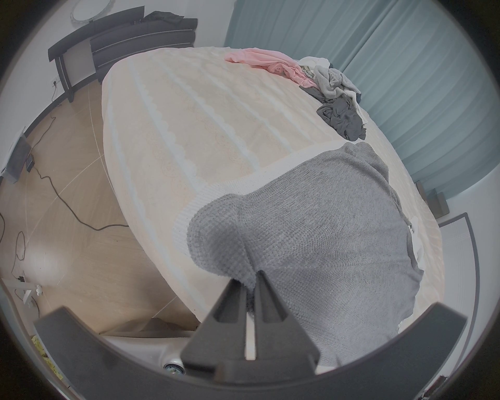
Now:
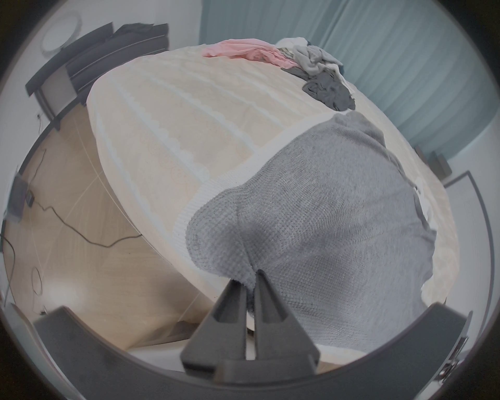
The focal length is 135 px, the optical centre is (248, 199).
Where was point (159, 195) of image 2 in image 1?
[156, 202]
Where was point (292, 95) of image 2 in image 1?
[306, 117]
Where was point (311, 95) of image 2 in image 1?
[324, 120]
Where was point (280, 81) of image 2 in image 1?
[296, 100]
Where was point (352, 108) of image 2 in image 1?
[362, 138]
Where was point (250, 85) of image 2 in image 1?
[267, 101]
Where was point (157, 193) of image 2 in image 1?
[154, 200]
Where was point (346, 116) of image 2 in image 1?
[356, 146]
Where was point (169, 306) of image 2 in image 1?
[147, 301]
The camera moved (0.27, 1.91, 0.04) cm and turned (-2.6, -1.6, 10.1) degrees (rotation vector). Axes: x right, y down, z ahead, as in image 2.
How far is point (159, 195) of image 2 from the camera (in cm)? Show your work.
Match in image 1: (156, 202)
Lens distortion: too large to triangulate
Depth ≈ 13.4 cm
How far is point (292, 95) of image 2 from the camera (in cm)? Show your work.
Match in image 1: (306, 117)
Lens distortion: too large to triangulate
Depth ≈ 26.5 cm
